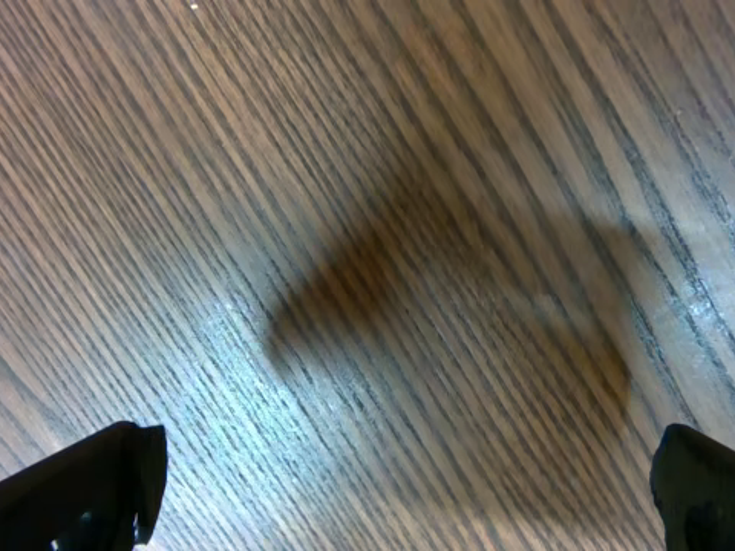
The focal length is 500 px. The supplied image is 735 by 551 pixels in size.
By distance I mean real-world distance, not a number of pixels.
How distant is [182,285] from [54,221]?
0.037 m

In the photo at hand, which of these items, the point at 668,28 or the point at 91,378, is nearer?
the point at 668,28

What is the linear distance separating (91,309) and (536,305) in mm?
111

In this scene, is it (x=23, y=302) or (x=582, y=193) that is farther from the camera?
(x=23, y=302)

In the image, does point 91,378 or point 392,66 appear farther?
point 91,378

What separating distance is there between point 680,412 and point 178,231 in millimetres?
123

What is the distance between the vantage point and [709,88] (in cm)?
9.2

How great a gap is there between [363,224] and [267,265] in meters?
0.025

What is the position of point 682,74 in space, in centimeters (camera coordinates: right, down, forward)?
(6.1, -3.9, 9.2)

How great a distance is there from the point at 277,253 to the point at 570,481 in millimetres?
88

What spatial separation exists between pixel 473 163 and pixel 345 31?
1.50 inches

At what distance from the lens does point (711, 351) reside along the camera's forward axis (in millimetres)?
103

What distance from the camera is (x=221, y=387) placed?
0.421 ft

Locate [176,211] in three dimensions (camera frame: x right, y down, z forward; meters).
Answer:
(-0.045, -0.015, 0.119)

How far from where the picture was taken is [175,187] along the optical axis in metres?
0.118

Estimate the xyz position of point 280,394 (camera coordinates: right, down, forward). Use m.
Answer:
(-0.022, 0.030, 0.125)

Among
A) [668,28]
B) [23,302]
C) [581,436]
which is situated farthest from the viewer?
[23,302]

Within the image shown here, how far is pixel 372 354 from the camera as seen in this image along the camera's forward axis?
118mm

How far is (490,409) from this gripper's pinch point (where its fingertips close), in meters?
0.033

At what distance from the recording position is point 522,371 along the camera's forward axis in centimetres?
11.2

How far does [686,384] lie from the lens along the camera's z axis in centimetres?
10.5

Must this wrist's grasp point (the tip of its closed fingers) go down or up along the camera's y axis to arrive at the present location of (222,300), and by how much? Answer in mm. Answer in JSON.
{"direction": "up", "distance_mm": 28}

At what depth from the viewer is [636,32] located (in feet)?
0.303

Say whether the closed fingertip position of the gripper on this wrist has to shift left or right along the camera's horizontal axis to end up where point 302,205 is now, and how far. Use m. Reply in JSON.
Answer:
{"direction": "left", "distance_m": 0.018}

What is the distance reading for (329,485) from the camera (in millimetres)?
129

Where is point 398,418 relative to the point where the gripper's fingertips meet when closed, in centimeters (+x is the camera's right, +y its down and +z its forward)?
(0.5, 0.1, 2.5)

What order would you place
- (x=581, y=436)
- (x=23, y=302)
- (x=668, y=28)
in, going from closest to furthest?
(x=668, y=28)
(x=581, y=436)
(x=23, y=302)
